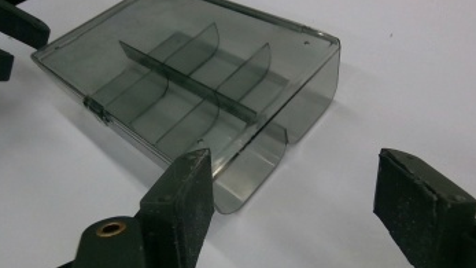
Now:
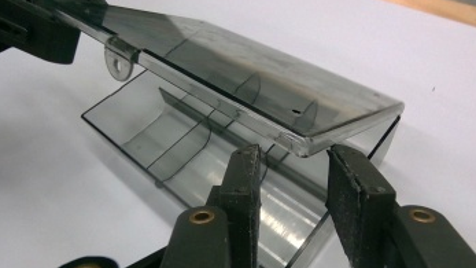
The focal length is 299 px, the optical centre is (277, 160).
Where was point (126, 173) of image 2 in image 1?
[88, 124]
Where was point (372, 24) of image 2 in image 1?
out of view
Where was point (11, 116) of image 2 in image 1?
out of view
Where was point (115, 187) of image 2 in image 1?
[77, 136]
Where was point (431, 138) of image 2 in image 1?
[384, 78]
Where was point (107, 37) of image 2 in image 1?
moved
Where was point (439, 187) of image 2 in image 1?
[387, 121]
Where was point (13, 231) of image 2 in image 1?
out of view
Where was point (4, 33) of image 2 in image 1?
moved
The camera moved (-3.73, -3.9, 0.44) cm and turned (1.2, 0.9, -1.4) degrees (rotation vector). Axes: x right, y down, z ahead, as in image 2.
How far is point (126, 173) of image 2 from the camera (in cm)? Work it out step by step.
Match in image 1: (88, 124)
Lens distortion: small
Corrected for the turn = (88, 124) rotated by (-1.2, -0.9, 1.4) degrees = (83, 125)
Parallax in y = 125 − 173 = -48 px
Pixels from centre = 125 − 160 = -35 px
Depth = (focal length × move down − pixels from centre × move ahead) ÷ parallax = (299 × (-3.9) − (-35) × 0.44) ÷ (-48) = (-1166.1 − (-15.4)) ÷ (-48) = -1150.7 ÷ (-48) = 24.0 cm
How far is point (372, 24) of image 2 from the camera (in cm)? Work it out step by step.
Match in image 1: out of view, so can't triangulate
Depth ≈ 31.8 cm
